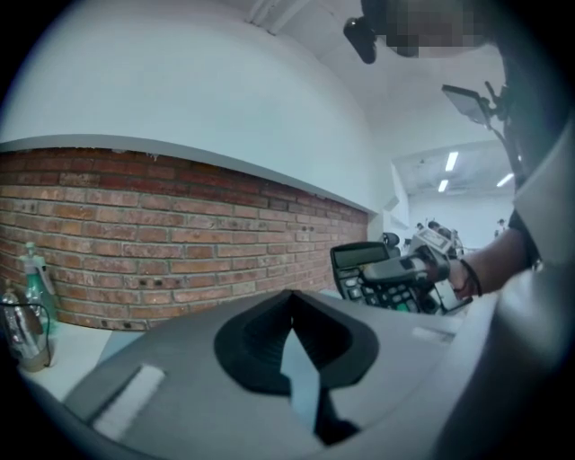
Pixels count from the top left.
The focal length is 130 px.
<question>Where along the depth axis is the spot at pixel column 320, row 234, counting from the camera?</question>
<answer>923 millimetres.</answer>
<question>hey which is further back, the spot at pixel column 358, row 169 or the spot at pixel column 178, row 312</question>
<answer>The spot at pixel column 358, row 169.</answer>
<question>How far is the spot at pixel column 178, row 312 away from the spot at pixel column 358, row 169?</question>
<answer>1503 millimetres.</answer>
<question>I want to know how far the spot at pixel column 199, row 192 is from the camera.</question>
<answer>465 millimetres.</answer>
<question>Seen from the camera, which is farther off, the spot at pixel column 301, row 163 or the spot at pixel column 181, row 287?</question>
<answer>The spot at pixel column 301, row 163.</answer>
<question>What's the camera's distance to the spot at pixel column 219, row 163?</question>
<answer>445 millimetres.</answer>
<question>need distance the spot at pixel column 181, row 287 to the spot at pixel column 199, row 192</question>
<answer>371 millimetres.</answer>
